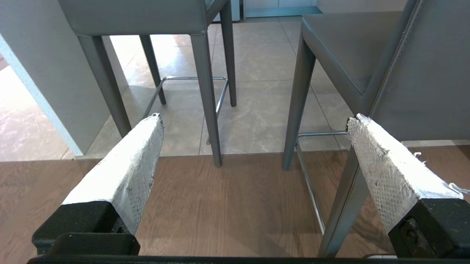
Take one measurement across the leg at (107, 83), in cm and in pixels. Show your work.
Real size: about 5.3 cm
Edges: (99, 87), (115, 80)
Size in the image = sqrt((115 - 99)^2 + (87 - 80)^2) = 17 px
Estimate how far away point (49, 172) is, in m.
0.954
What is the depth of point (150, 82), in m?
1.465
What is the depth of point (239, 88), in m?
1.367
